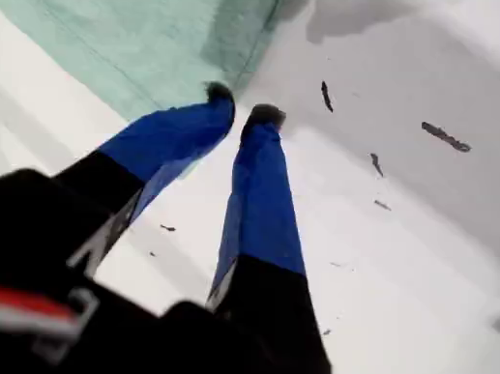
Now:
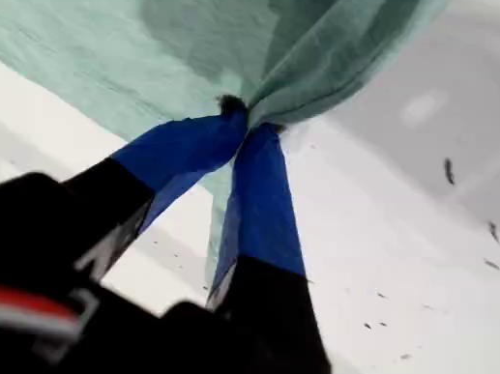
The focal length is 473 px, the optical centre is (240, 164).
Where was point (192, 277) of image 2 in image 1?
[161, 266]
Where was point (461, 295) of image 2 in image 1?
[396, 270]
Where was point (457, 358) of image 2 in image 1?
[410, 353]
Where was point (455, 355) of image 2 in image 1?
[406, 349]
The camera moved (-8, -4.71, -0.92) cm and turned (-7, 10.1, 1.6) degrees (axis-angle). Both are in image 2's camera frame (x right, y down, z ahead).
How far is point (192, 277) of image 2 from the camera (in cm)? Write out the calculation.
Same point in image 1: (161, 266)
Lens distortion: small
Without the rotation = (161, 266) rotated by (7, -10.1, -1.6) degrees = (76, 213)
Parallax in x = 76 - 192 = -116 px
Pixels from centre = 76 - 240 = -164 px
Depth = (focal length * move right - pixels from centre * move ahead) / parallax = (473 * (-8) - (-164) * (-0.92)) / (-116) = (-3784 - 150.88) / (-116) = -3934.88 / (-116) = 33.9 cm
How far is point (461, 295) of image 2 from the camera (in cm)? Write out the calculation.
Same point in image 1: (396, 270)
Lens distortion: small
Without the rotation = (396, 270) rotated by (7, -10.1, -1.6) degrees = (308, 204)
Parallax in x = 308 - 461 = -153 px
Pixels from centre = 308 - 240 = 68 px
Depth = (focal length * move right - pixels from centre * move ahead) / parallax = (473 * (-8) - 68 * (-0.92)) / (-153) = (-3784 - (-62.56)) / (-153) = -3721.44 / (-153) = 24.3 cm
